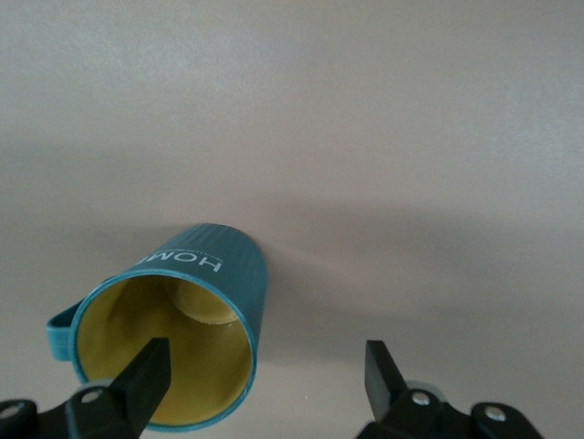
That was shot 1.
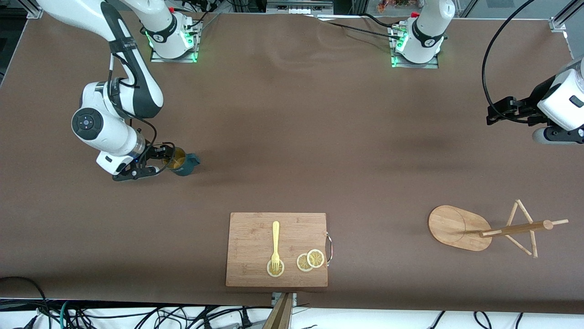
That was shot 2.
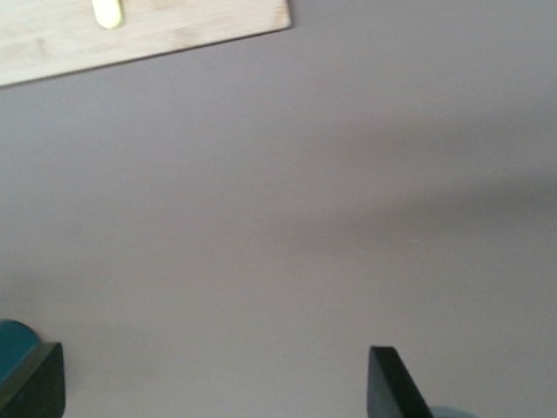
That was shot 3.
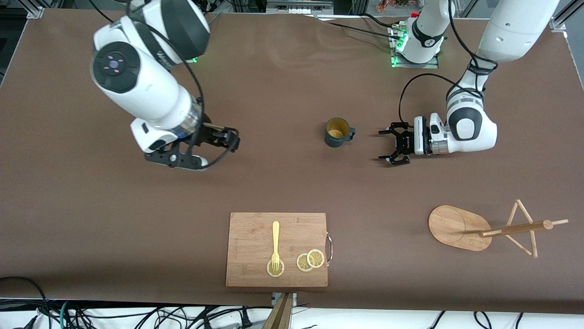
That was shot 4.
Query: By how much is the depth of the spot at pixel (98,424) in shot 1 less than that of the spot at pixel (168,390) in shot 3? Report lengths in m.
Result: 0.496
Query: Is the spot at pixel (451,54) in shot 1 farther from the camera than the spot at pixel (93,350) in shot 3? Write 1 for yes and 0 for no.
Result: 0
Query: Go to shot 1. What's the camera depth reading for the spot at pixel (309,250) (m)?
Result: 0.244
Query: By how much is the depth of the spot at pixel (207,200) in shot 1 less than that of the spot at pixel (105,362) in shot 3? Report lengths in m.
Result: 0.348
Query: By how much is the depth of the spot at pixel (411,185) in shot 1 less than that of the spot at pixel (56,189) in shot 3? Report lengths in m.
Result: 0.296
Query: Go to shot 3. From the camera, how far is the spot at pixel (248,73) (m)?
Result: 0.481
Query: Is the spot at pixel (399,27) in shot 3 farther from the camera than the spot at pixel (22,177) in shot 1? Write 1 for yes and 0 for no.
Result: 1
